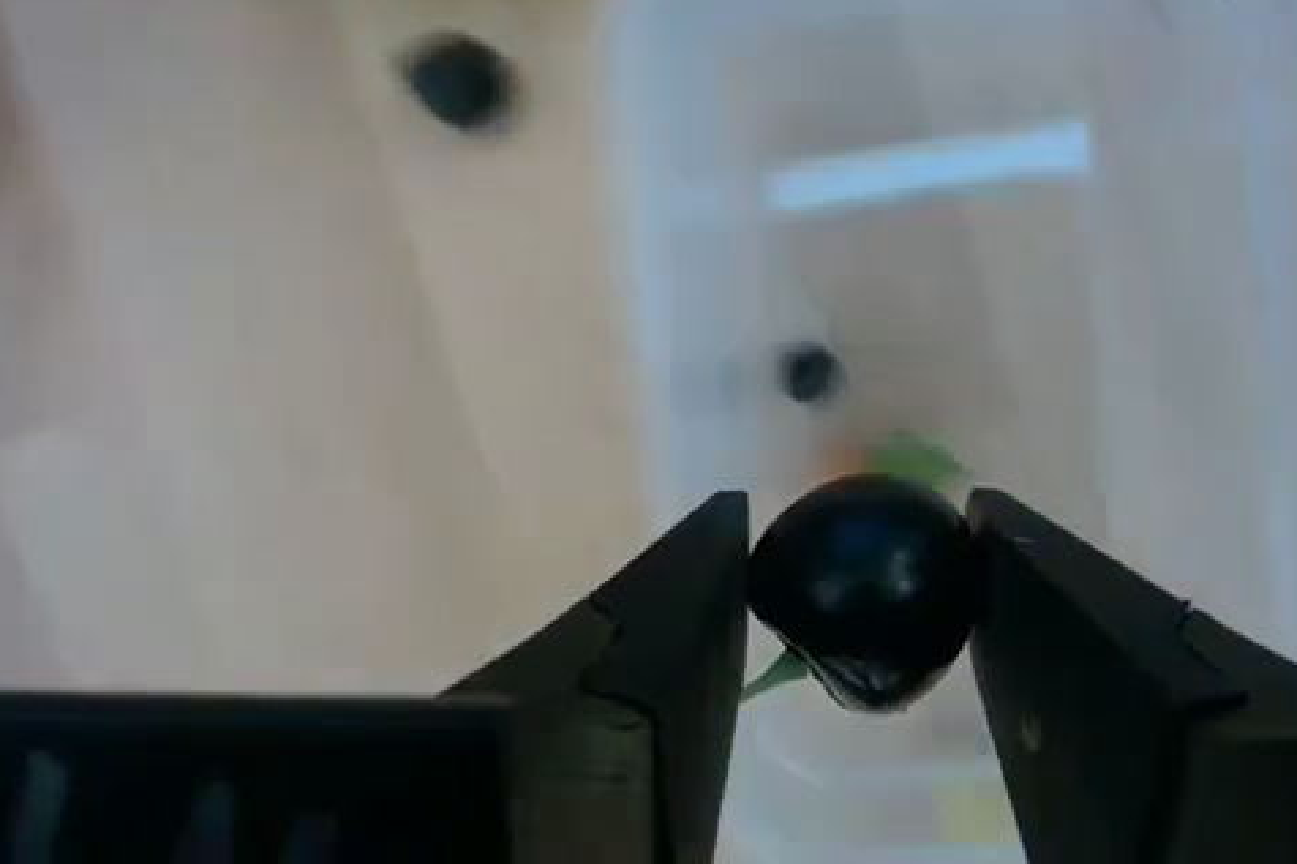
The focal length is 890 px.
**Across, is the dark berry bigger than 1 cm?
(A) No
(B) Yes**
B

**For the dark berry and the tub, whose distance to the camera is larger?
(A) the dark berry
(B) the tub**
B

